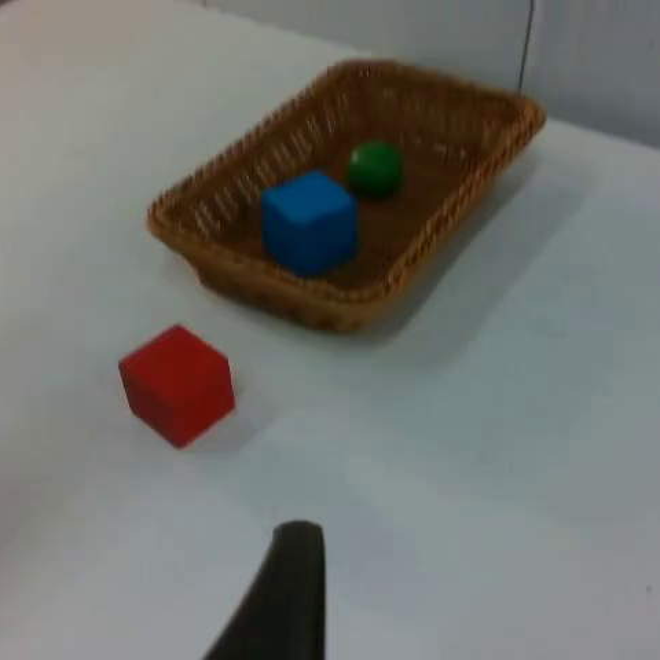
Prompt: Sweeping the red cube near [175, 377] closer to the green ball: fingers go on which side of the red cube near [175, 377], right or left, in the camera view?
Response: left

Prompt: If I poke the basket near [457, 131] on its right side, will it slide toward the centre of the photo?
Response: yes

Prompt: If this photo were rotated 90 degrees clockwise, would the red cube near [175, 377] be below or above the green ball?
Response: above

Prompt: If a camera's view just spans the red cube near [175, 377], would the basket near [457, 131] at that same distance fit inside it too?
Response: no

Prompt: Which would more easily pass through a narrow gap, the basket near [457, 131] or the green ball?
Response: the green ball

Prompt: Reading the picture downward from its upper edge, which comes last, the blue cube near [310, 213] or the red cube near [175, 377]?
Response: the red cube

